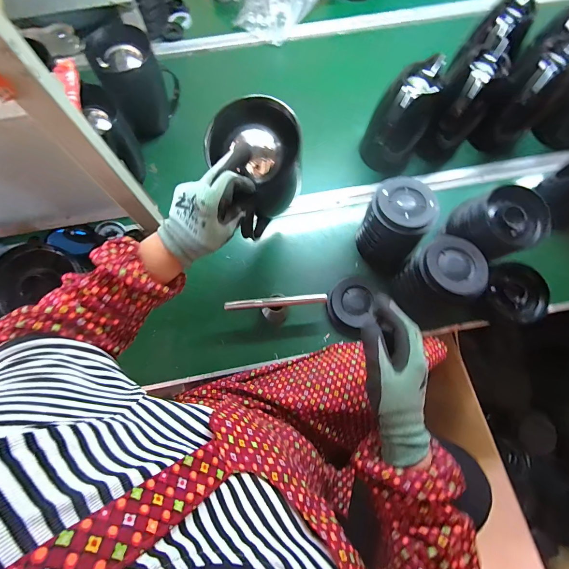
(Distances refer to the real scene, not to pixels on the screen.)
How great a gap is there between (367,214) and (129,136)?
52.1 centimetres

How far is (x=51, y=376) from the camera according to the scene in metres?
0.256

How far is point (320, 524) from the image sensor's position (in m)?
0.275

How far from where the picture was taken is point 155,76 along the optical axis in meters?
0.613

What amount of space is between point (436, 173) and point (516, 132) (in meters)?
0.209

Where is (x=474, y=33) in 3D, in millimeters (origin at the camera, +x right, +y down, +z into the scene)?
(431, -567, 673)

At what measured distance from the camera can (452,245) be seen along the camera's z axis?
525 millimetres

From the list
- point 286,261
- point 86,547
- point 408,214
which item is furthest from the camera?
point 286,261

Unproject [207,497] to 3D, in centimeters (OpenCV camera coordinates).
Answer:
(-6.1, 17.0, 22.1)

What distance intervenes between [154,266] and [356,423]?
390 millimetres

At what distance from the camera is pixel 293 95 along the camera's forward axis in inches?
35.63

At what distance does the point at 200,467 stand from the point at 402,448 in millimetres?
211

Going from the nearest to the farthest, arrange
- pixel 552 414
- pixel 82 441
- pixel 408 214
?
pixel 82 441 < pixel 408 214 < pixel 552 414

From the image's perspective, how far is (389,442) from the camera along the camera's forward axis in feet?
1.030

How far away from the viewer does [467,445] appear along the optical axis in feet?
1.975

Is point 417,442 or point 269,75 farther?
point 269,75

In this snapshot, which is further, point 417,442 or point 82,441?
point 417,442

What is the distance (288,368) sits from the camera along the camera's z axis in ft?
1.693

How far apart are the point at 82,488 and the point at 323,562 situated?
0.213m

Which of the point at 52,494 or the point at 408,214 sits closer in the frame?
the point at 52,494

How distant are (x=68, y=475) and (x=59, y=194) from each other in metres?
0.553

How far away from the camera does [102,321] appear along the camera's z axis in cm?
33.3

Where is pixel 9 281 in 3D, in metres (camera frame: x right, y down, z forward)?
(-0.438, -0.004, 0.441)
